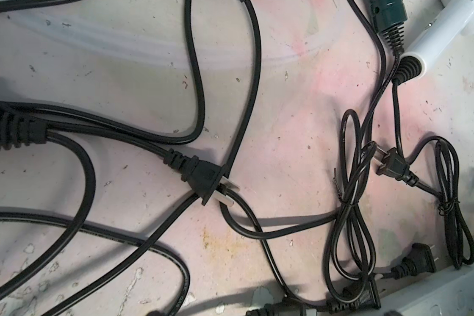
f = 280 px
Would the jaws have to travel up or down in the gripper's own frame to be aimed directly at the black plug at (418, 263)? down
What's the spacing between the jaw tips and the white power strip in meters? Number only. 0.24
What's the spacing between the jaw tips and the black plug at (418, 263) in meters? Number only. 0.24
